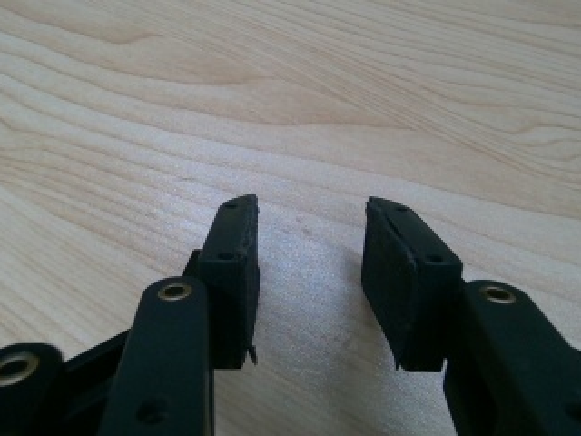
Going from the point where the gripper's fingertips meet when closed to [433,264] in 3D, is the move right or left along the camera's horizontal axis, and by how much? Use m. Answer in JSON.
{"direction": "right", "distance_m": 0.019}

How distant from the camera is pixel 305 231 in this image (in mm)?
117

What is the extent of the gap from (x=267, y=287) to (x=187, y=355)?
0.172 feet

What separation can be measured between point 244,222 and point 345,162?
58mm

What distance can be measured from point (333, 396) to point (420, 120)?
3.82 inches

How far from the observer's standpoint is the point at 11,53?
152 millimetres

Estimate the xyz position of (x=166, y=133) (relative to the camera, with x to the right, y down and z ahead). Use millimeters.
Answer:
(-43, -29, 133)

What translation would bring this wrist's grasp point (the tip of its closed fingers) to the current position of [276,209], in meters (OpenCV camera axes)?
(-0.010, -0.011, 0.007)

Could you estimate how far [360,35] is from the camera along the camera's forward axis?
0.541 feet

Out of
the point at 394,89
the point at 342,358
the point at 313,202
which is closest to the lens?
the point at 342,358

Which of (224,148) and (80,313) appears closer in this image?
(80,313)

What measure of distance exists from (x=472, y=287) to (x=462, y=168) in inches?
2.80

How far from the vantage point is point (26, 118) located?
0.441ft

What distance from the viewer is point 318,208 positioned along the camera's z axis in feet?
0.397

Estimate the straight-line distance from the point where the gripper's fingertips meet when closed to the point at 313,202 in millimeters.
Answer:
16

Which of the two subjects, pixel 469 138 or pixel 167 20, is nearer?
pixel 469 138

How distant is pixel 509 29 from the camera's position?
0.559 ft

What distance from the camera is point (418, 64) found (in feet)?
0.514

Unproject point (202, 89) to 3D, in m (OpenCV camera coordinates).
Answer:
(-0.033, -0.047, 0.145)

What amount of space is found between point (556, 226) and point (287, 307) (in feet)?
0.280

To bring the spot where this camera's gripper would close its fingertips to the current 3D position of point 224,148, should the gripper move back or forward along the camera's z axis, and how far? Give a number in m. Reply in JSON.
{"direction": "forward", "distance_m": 0.019}

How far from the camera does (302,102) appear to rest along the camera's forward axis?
143mm

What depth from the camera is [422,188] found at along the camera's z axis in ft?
0.414

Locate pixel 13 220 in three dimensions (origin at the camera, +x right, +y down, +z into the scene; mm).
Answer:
(-83, 1, 115)

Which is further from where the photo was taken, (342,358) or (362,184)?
(362,184)

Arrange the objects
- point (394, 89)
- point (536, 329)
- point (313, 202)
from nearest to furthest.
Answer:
point (536, 329), point (313, 202), point (394, 89)

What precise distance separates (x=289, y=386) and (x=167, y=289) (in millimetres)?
44
